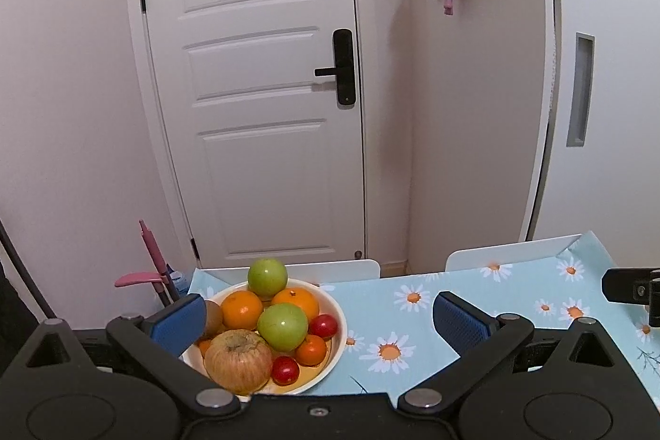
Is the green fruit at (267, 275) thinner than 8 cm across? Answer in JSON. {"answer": true}
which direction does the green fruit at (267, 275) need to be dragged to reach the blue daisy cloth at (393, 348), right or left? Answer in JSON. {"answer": "right"}
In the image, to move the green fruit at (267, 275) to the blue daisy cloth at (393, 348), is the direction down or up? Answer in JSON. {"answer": "down"}
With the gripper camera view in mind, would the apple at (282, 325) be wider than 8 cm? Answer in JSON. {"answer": false}
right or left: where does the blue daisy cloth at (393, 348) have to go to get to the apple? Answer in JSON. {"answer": "left"}
